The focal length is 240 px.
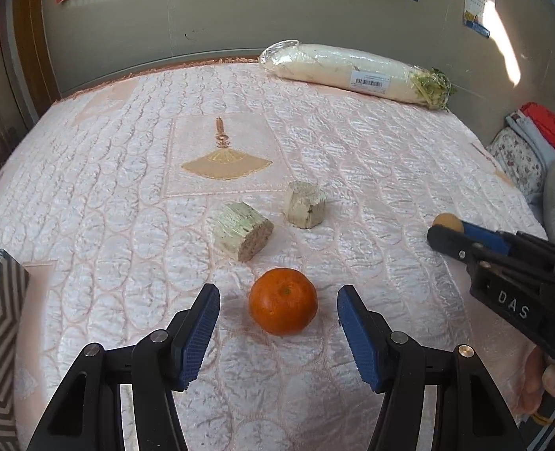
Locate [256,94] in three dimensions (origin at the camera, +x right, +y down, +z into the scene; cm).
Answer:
(-2.8, -17.6, 29.2)

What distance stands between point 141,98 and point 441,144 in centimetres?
43.6

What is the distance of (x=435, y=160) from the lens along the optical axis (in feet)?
0.785

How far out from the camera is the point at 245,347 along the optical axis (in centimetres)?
11.5

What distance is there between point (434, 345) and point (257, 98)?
32.0 centimetres

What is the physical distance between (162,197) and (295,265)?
0.113 m

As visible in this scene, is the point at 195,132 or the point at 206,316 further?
the point at 195,132

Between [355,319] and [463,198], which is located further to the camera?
[463,198]

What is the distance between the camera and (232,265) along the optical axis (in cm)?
14.4

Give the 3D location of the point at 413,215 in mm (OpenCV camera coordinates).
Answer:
(114, -9, 181)

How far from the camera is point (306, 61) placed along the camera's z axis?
0.942ft

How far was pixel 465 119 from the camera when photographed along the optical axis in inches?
28.45

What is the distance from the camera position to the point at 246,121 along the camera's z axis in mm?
247

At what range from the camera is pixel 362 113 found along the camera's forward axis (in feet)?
0.928

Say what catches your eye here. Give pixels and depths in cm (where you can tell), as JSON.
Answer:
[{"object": "pink quilted bedspread", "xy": [123, 195], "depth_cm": 17.1}, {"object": "brown fruit", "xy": [447, 222], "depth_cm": 15.4}, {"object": "orange", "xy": [283, 307], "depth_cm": 10.6}, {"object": "striped-wall tray", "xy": [0, 329]}, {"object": "wrapped white radish", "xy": [356, 75], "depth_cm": 29.1}]

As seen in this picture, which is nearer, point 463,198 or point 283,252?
point 283,252

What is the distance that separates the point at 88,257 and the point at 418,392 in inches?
7.77

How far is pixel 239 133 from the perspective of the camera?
0.231m
